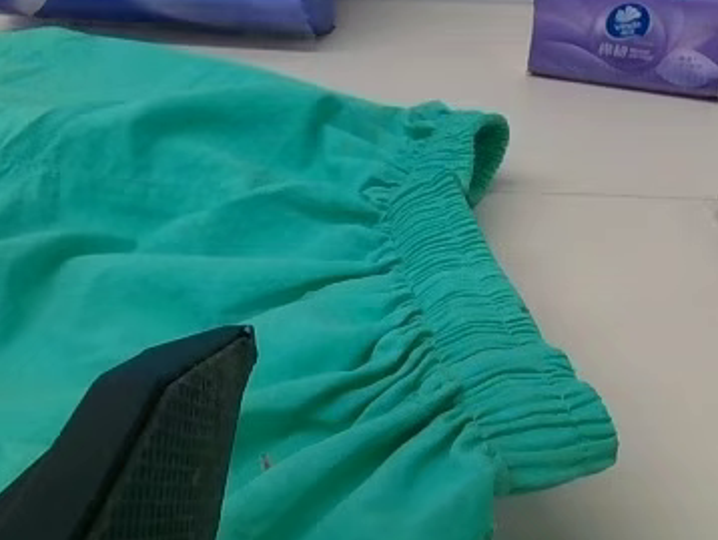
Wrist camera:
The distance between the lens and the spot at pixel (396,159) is 31.1 centimetres.
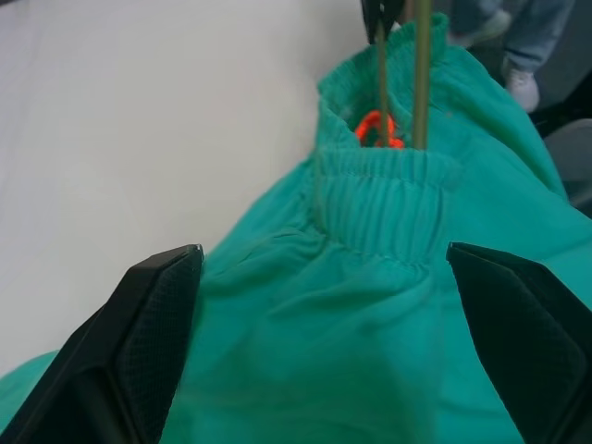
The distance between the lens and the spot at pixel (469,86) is 22.1 centimetres.
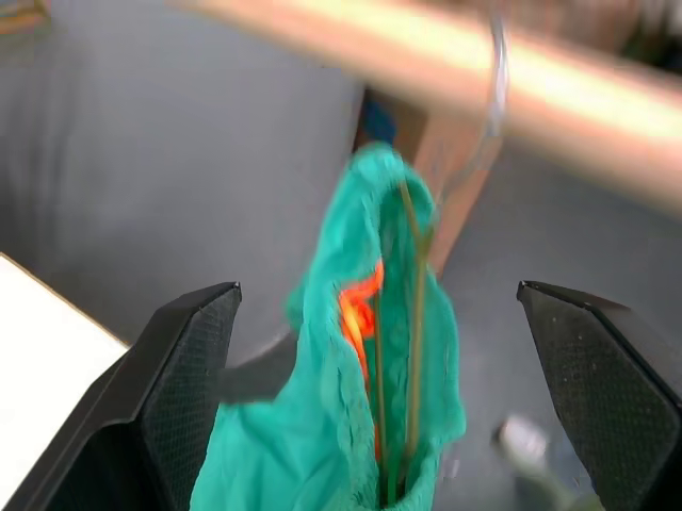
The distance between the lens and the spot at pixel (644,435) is 6.7 centimetres.
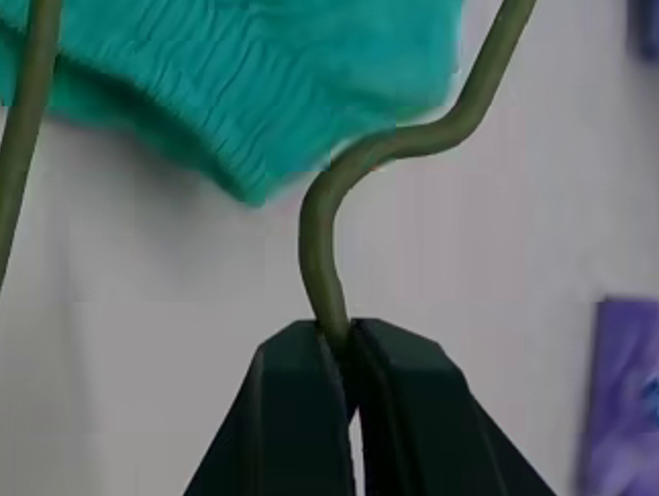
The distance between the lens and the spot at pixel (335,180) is 10.1 centimetres.
